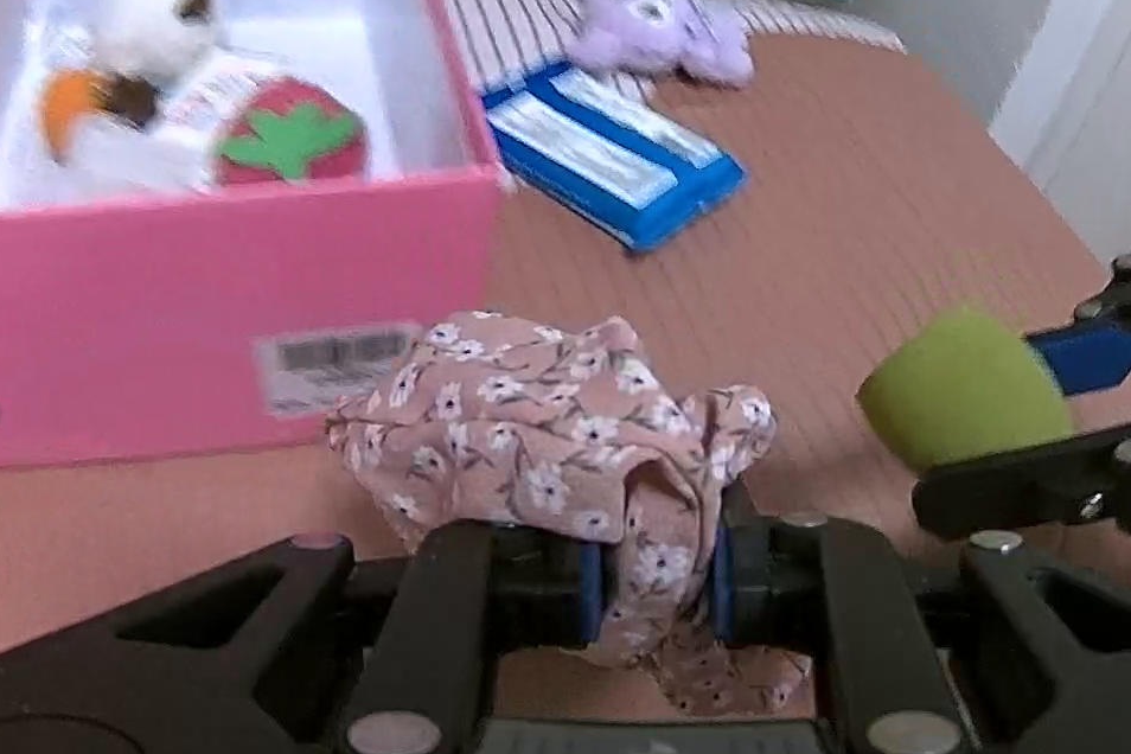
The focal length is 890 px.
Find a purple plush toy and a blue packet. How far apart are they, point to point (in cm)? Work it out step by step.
Purple plush toy: at (657, 29), depth ≈ 46.6 cm
Blue packet: at (609, 153), depth ≈ 39.6 cm
Gap across the image ≈ 8.1 cm
Depth gap = 46.6 - 39.6 = 7.0 cm
Distance = √(gap across the image² + depth gap²) = √(8.1² + 7.0²) = 10.7 cm
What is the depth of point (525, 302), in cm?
34.8
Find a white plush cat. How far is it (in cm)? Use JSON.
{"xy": [159, 17], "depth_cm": 34.7}
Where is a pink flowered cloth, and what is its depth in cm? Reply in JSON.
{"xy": [550, 438], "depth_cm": 11.4}
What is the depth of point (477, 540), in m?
0.100
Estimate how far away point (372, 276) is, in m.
0.232
